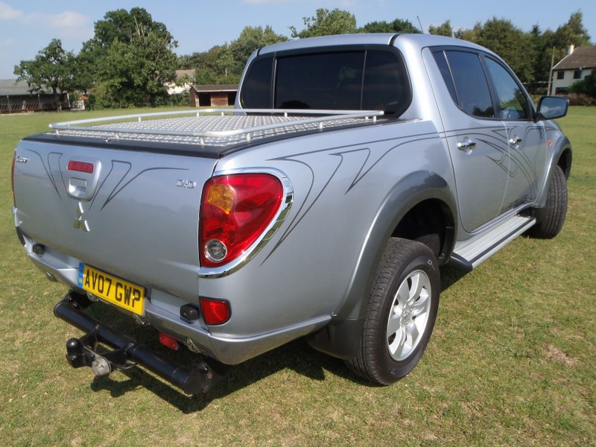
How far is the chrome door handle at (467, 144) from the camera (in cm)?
274.0
